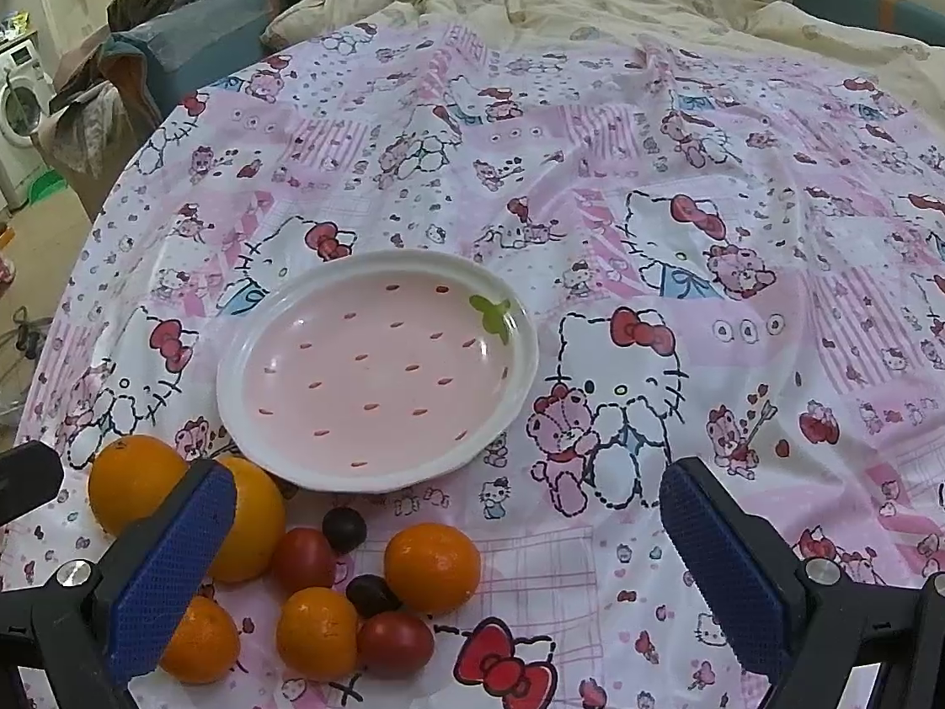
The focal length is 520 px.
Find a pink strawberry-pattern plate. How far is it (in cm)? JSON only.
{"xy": [376, 371], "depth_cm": 33.4}
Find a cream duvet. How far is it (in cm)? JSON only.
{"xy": [638, 1], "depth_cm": 105.8}
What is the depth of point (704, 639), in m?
0.171
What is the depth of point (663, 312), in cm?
31.9
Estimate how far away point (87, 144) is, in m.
0.690
